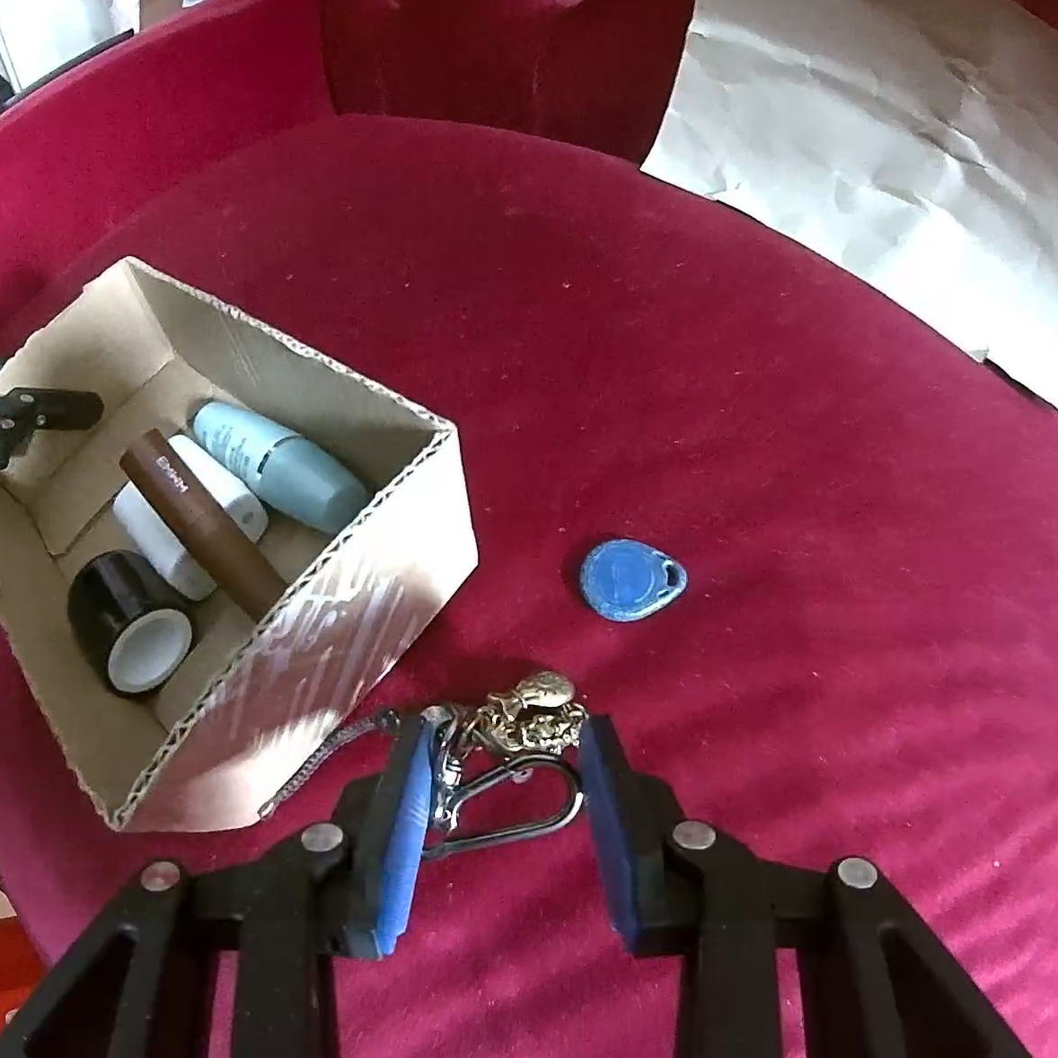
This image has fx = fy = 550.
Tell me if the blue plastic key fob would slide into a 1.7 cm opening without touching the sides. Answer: No
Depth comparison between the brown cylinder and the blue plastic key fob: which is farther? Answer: The blue plastic key fob
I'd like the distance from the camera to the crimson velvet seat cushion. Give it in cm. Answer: 18.3 cm
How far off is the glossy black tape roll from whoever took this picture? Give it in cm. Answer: 13.7 cm
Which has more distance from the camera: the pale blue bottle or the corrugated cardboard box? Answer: The pale blue bottle
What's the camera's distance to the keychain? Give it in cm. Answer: 14.5 cm
